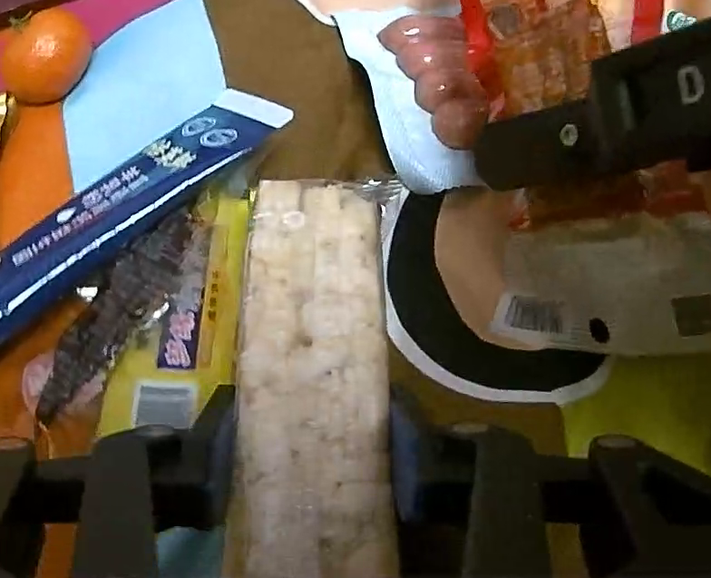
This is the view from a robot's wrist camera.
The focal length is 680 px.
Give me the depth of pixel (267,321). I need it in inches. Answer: 6.0 inches
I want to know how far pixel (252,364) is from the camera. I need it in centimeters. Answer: 14.7 centimeters
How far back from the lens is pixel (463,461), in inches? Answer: 4.2 inches
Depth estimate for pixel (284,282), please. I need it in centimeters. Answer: 16.0 centimeters
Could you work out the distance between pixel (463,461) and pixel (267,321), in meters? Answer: 0.064 meters
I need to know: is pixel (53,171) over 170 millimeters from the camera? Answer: yes
